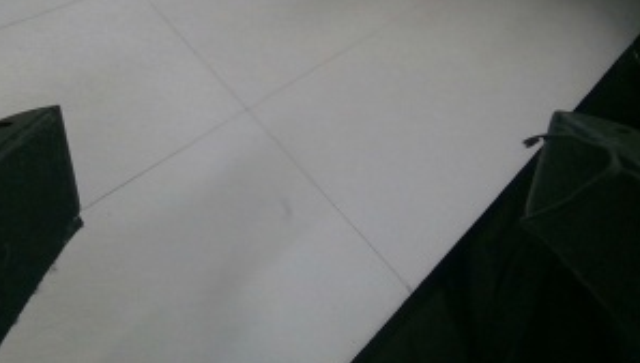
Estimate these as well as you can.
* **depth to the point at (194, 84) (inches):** 8
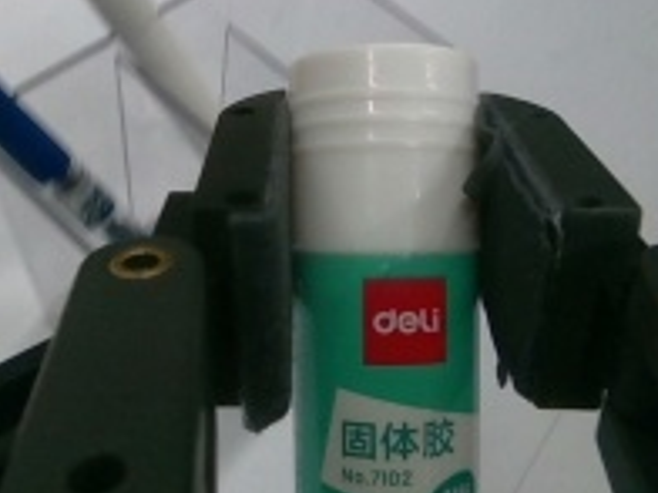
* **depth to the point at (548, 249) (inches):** 3
